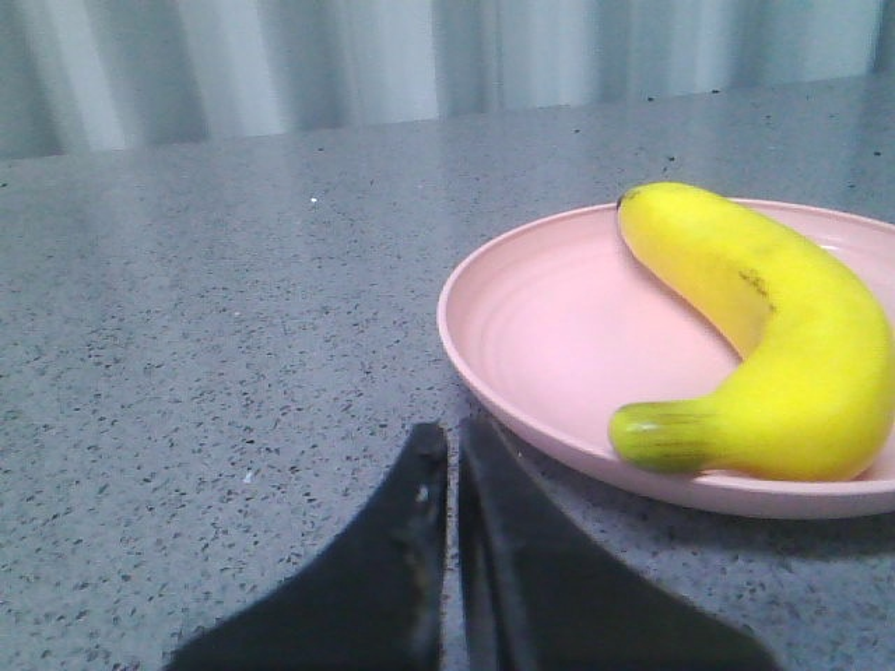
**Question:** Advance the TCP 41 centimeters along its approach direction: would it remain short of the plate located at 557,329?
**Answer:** Nope.

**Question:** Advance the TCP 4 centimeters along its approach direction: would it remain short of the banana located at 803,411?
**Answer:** Yep.

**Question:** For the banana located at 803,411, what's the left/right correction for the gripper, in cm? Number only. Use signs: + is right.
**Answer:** 9.4

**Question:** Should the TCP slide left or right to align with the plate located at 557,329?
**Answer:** right

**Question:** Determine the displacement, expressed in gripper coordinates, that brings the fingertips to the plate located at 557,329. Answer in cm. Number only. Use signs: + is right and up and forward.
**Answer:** [4.9, -3.8, 17.1]

